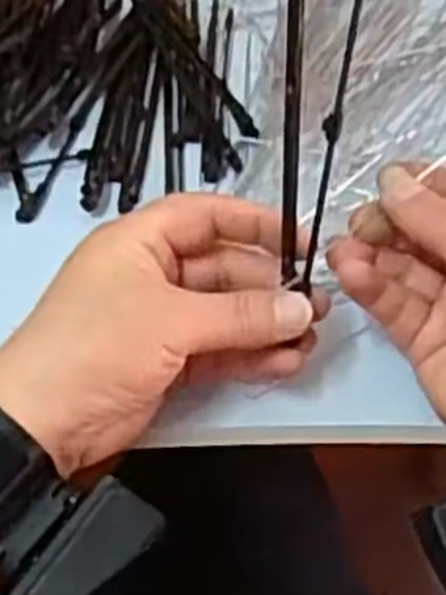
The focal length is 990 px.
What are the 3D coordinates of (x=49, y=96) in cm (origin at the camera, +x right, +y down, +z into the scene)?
(-9.5, -11.0, 56.2)

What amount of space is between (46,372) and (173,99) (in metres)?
0.265

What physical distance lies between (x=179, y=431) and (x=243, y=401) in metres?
0.031

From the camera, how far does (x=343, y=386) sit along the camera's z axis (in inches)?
17.22

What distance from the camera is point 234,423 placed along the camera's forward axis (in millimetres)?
418

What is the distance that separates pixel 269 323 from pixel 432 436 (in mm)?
100

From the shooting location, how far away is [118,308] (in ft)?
1.208

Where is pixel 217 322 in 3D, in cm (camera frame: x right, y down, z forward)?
(-0.2, 1.0, 37.5)

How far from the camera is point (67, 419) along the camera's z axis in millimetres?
356

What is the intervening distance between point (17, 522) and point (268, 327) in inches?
4.65

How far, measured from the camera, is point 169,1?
651 millimetres

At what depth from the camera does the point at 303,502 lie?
0.513 m

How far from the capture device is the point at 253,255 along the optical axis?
41.1 cm

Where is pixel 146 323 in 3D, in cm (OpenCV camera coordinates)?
(-2.8, 1.0, 36.4)

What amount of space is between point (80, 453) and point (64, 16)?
1.094 ft

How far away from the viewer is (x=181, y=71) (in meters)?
0.596

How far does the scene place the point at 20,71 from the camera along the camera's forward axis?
0.570m
